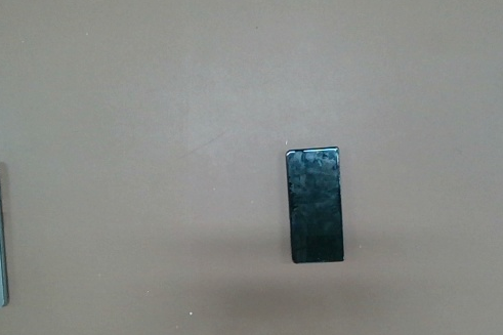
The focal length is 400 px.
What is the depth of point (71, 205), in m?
0.56
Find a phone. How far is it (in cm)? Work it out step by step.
Location: (313, 168)
Endpoints: (312, 149), (318, 261)
Size in pixels = √((318 − 312)² + (261 − 149)²) = 112 px
True size ≈ 15.3 cm
Distance from the camera = focal length × true size ÷ size in pixels = 400 × 15.3 ÷ 112 = 54.6 cm
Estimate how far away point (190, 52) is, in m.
0.53
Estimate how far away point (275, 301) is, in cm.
56.5
